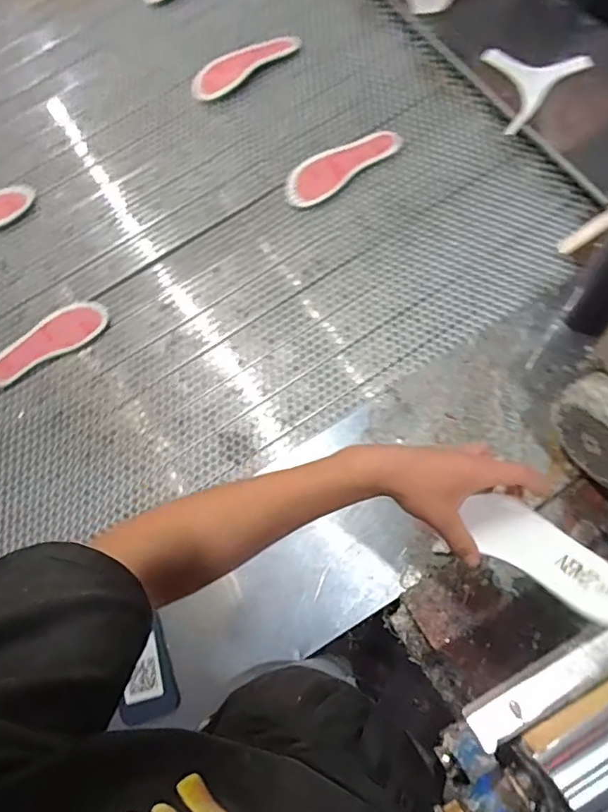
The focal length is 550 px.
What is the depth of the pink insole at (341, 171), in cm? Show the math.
Endpoints: (288, 203), (394, 131)
True size ≈ 22.3 cm
Size in pixels = √((394 - 288)² + (203 - 131)²) = 128 px
Depth = focal length · true size / size in pixels = 550 · 22.3 / 128 = 95.8 cm
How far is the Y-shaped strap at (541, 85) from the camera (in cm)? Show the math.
Endpoints: (481, 61), (593, 61)
True size ≈ 19.1 cm
Size in pixels = 593 - 481 = 112 px
Depth = focal length · true size / size in pixels = 550 · 19.1 / 112 = 93.8 cm
